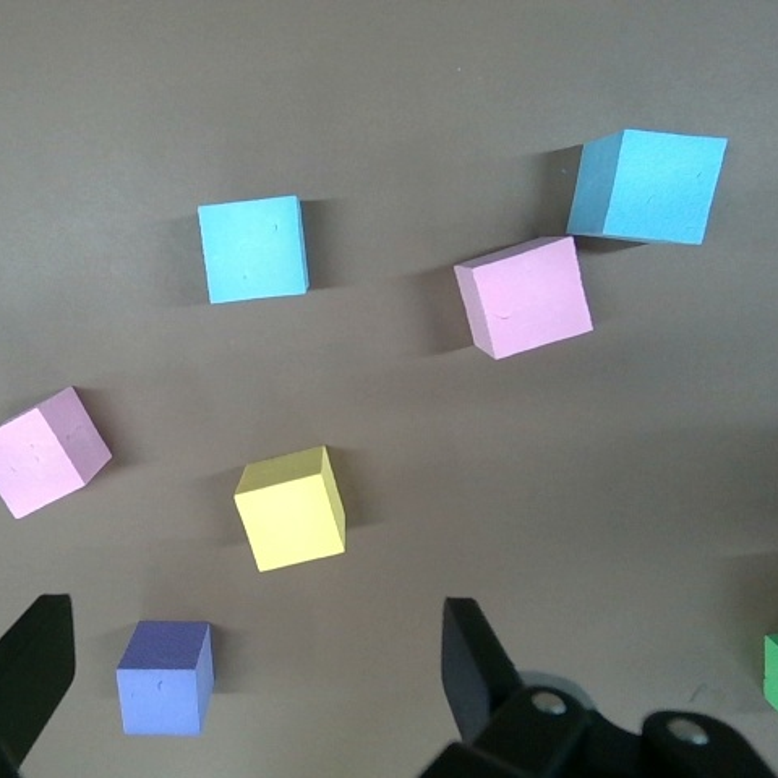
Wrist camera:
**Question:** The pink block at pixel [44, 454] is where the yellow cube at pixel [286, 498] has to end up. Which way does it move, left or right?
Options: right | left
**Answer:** left

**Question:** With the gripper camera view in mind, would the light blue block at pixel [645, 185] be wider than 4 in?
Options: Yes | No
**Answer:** No

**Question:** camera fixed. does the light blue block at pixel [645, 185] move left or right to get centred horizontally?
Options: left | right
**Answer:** left

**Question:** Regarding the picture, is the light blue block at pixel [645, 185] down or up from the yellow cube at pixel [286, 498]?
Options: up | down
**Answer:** up

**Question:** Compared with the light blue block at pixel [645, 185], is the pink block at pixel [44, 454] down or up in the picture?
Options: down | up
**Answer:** down

